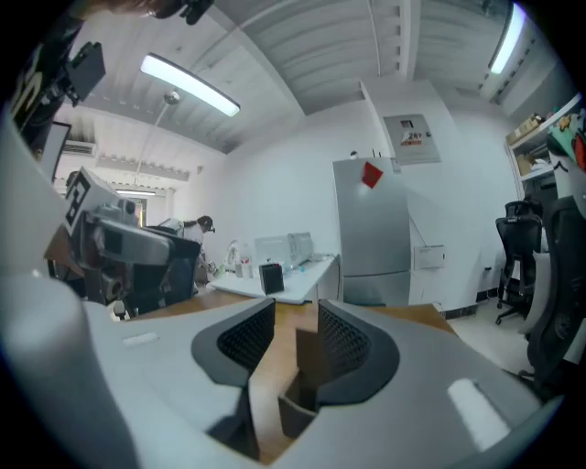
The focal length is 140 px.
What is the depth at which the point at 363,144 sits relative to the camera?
131.7 centimetres

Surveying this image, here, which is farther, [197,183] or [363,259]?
[197,183]

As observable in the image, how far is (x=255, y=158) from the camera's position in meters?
2.021

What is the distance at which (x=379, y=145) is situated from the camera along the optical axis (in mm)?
1242

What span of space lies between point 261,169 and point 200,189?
1.947 metres

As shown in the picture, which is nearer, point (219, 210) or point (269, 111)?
point (269, 111)

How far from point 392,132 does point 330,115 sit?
0.871 metres

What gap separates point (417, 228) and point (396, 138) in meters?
0.880

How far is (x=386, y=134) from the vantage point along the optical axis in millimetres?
1039

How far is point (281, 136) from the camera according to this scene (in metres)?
1.803

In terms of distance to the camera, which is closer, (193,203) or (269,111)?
(269,111)

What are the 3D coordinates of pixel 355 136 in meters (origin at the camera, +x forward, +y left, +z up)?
(1.350, -0.716, 1.142)

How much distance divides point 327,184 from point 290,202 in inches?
20.16

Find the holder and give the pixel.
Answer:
(299, 404)

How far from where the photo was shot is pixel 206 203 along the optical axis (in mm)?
2676

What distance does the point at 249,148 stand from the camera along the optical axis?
209.1 cm

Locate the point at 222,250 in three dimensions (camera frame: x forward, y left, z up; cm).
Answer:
(242.0, 136.9, -32.6)

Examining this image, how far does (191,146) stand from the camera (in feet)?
6.780
